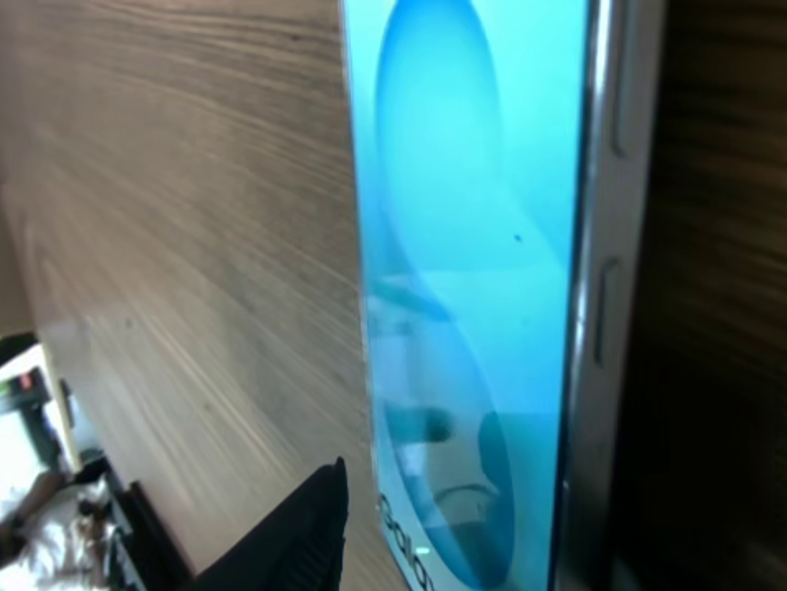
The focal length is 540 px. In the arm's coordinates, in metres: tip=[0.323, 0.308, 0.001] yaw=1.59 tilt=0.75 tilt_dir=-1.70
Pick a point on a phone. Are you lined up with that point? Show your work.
Phone: pixel (501, 84)
Spot straight below the gripper: (453, 491)
Gap right in the image ≈ 0.012 m
Gap up in the image ≈ 0.067 m
Image right, in the arm's axes = (cos(yaw), sin(yaw)) = (cos(1.59), sin(1.59)) = (-0.019, 1.000)
Image up, in the arm's axes = (-sin(yaw), cos(yaw)) = (-1.000, -0.019)
Move = gap right × image right + gap up × image up = 0.012 × (-0.019, 1.000) + 0.067 × (-1.000, -0.019) = (-0.067, 0.011) m
Goal = tip + move = (0.323, 0.308) + (-0.067, 0.011) = (0.256, 0.319) m
Length of the move = √((-0.067)² + 0.011²) = 0.068 m
Lined up (within 0.02 m)? 0.068 ≥ 0.02, so no
